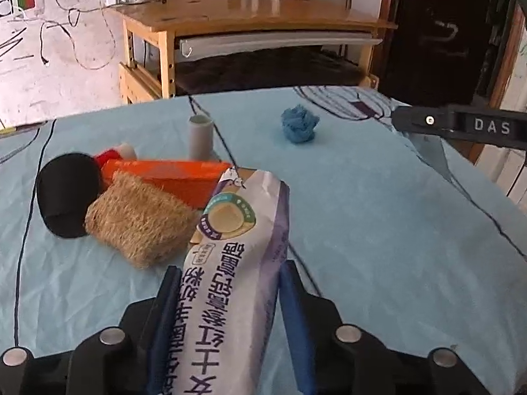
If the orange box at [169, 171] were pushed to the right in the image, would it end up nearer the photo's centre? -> yes
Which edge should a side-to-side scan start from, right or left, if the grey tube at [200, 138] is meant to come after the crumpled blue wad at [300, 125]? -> right
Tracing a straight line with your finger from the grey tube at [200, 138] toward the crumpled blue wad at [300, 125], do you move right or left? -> right
